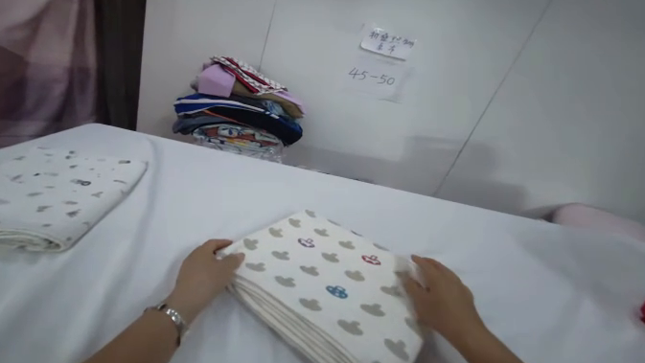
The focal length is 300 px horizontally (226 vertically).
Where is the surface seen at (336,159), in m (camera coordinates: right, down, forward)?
(0.065, -0.148, 1.488)

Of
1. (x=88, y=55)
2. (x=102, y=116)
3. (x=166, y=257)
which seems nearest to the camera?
(x=166, y=257)

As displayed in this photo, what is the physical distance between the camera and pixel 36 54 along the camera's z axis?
958 mm

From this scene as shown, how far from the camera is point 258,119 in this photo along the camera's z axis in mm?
984

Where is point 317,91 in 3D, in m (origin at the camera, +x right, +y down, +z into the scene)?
(-0.022, -0.522, 1.231)

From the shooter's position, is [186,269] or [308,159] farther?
[308,159]

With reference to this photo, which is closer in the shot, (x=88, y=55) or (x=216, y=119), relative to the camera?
(x=216, y=119)

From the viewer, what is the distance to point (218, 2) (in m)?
0.95

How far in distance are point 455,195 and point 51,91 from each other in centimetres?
202.5

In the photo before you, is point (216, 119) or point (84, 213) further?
point (216, 119)

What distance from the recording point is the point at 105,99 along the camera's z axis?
57.02 inches

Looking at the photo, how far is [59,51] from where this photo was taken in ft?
3.33

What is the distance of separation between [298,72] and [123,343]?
118.6 cm

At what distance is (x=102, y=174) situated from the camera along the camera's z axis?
57.7 cm

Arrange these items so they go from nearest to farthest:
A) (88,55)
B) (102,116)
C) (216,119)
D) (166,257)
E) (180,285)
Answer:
(180,285) < (166,257) < (216,119) < (88,55) < (102,116)

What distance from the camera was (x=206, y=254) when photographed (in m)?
0.44

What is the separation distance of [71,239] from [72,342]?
17.4cm

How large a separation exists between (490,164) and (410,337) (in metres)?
1.41

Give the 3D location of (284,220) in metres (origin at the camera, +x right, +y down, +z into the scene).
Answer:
(-0.072, 0.091, 0.564)

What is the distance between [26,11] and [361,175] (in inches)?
63.64

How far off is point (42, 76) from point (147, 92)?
1.310 ft

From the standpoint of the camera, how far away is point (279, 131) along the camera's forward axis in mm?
1040

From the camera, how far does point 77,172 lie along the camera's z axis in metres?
0.56
